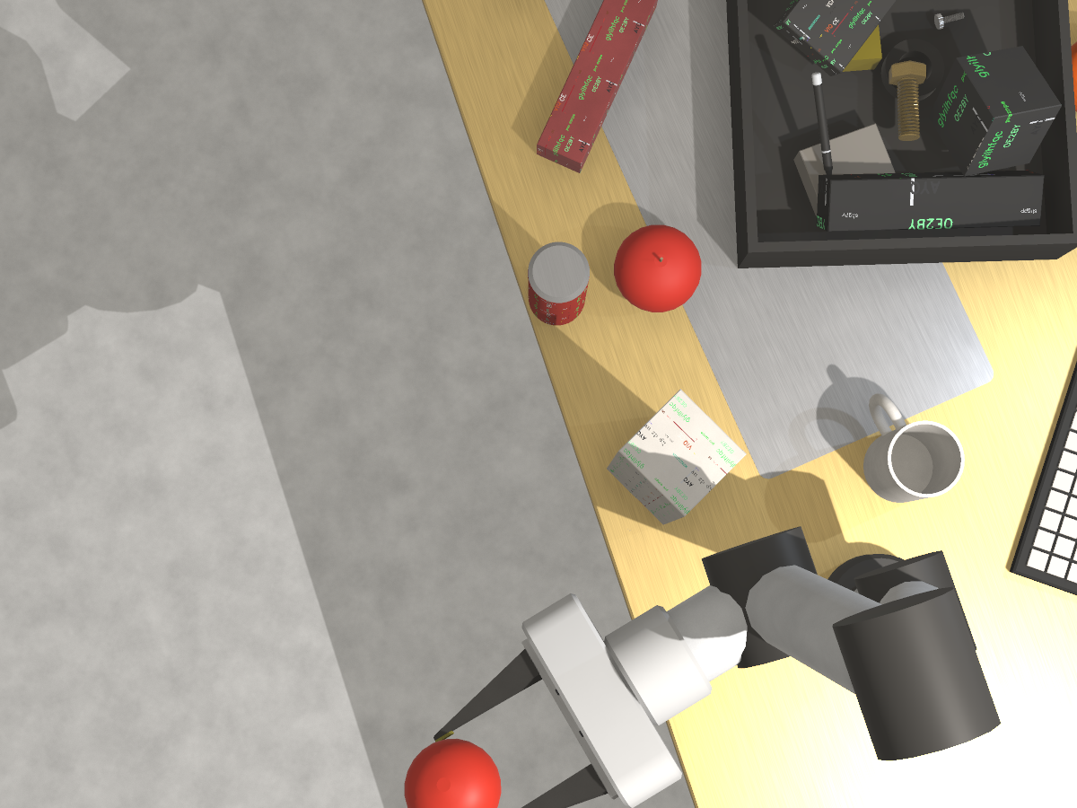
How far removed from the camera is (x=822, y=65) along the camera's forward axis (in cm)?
148.7

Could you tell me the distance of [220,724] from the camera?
236.3 cm

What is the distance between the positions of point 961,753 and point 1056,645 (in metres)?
0.133

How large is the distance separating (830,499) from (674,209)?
0.307 m

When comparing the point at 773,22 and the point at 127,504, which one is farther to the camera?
the point at 127,504

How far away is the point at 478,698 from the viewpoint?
116.9cm

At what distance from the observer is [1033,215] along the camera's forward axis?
147.1cm

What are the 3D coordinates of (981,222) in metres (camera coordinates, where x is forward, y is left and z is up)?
(1.466, -0.404, 0.166)

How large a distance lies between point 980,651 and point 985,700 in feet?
1.825

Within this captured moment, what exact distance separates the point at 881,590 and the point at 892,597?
0.321 feet

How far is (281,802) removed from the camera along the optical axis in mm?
2351

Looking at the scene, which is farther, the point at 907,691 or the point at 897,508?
the point at 897,508

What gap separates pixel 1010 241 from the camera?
143.6 centimetres

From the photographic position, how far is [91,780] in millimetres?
2354

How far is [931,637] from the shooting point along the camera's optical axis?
3.046 ft

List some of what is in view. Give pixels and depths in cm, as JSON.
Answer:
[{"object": "bolt", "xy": [907, 96], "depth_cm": 147.8}, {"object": "box", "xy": [993, 110], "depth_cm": 139.6}]

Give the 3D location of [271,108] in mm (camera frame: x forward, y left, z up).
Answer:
(2461, 408, 452)

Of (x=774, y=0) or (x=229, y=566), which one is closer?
(x=774, y=0)
